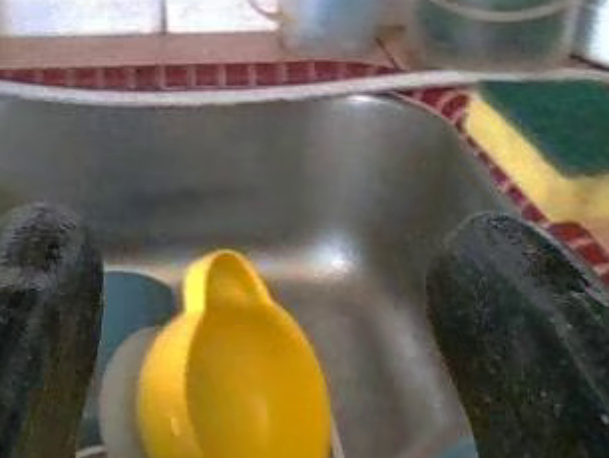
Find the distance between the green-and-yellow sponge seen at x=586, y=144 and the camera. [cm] 37.6
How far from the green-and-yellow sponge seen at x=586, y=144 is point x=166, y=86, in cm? 24.5
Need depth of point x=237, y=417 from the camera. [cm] 40.5
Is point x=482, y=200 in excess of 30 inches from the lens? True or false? false
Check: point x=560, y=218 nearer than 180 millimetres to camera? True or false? false
